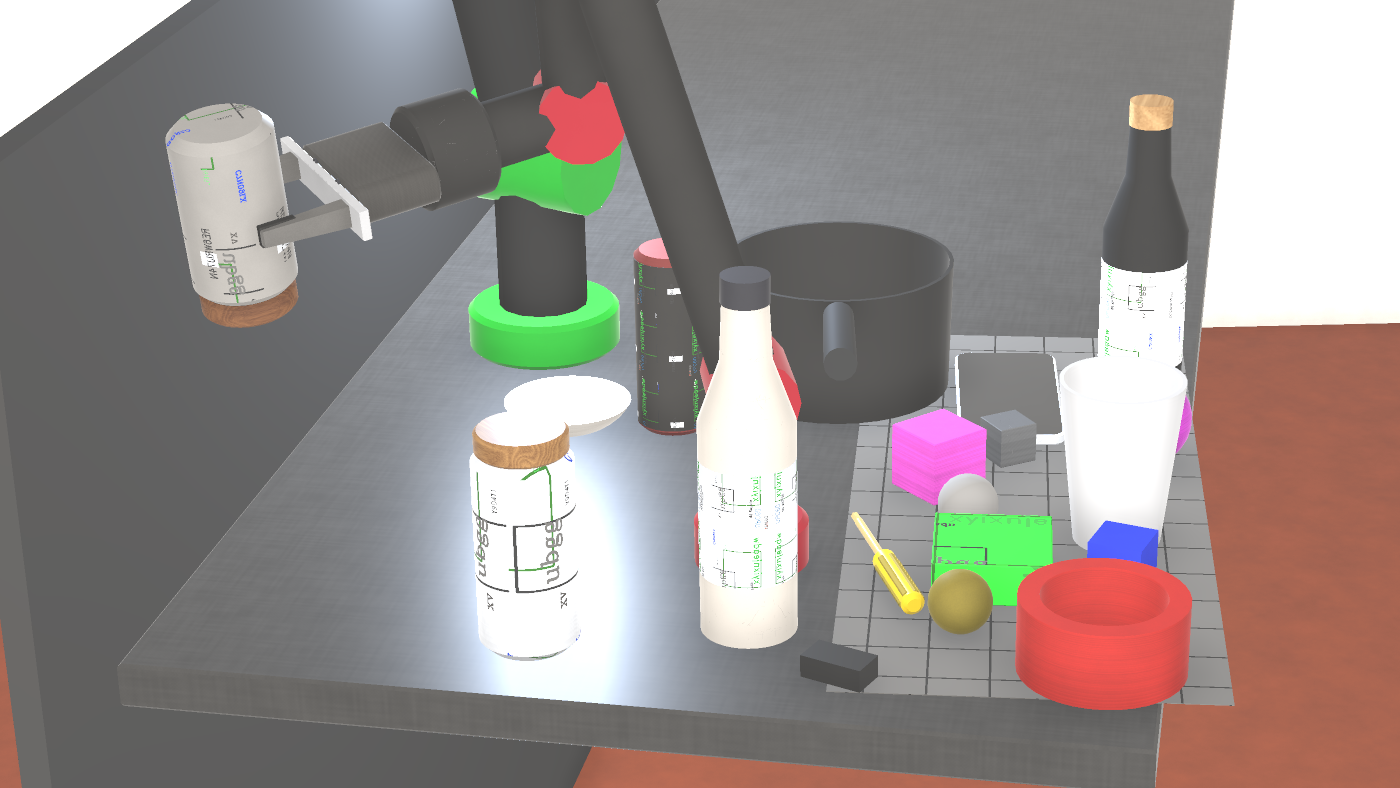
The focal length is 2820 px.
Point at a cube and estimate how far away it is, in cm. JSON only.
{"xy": [935, 452], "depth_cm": 187.5}
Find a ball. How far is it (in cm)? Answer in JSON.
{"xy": [960, 601], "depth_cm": 169.8}
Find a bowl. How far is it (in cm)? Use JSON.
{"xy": [573, 401], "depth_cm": 205.4}
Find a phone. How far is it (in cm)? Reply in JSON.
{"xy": [1011, 390], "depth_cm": 205.1}
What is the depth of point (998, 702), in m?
1.643
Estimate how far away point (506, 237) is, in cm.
211.8
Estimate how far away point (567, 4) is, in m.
1.690
